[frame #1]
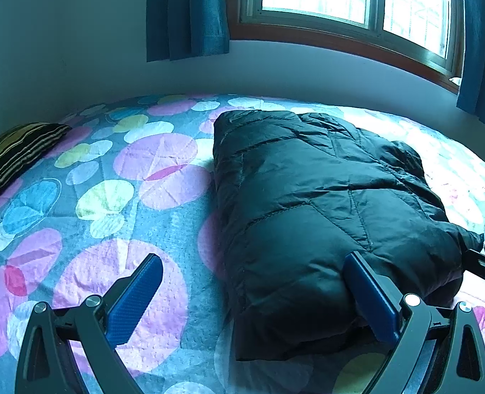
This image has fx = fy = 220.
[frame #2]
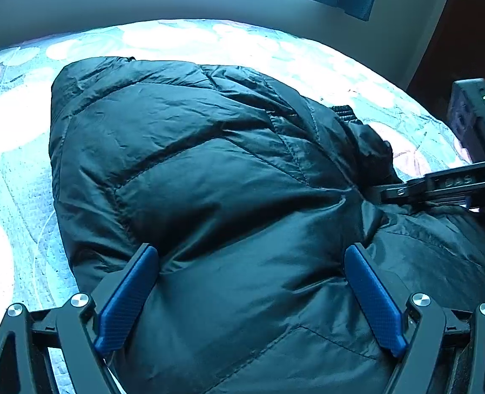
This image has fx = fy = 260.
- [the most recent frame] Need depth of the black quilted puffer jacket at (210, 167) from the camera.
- It's roughly 0.128 m from the lens.
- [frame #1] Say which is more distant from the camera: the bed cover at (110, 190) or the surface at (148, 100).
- I'd go with the surface at (148, 100).
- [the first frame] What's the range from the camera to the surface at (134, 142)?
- Roughly 0.423 m.
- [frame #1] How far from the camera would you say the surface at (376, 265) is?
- Its depth is about 0.114 m.
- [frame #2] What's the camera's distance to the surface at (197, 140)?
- It's 0.136 m away.
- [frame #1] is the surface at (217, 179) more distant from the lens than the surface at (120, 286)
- yes
